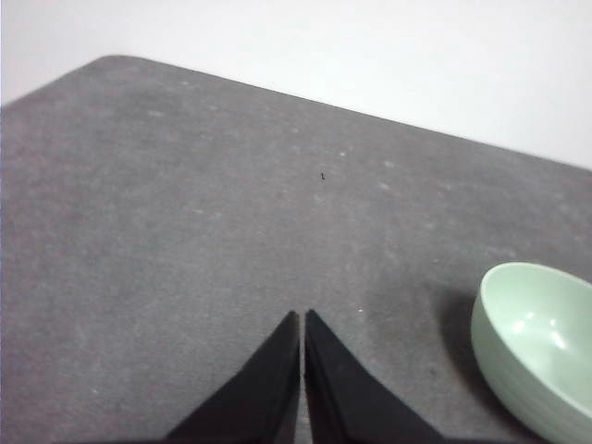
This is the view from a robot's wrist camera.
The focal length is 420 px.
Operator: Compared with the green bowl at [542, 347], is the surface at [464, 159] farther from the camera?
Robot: Yes
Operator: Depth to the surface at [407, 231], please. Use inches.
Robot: Somewhere near 16.6 in.
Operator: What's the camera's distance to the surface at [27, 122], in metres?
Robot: Estimated at 0.410 m.
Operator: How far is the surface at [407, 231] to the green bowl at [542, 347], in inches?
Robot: The distance is about 6.1 in.
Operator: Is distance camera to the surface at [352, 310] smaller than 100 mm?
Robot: No
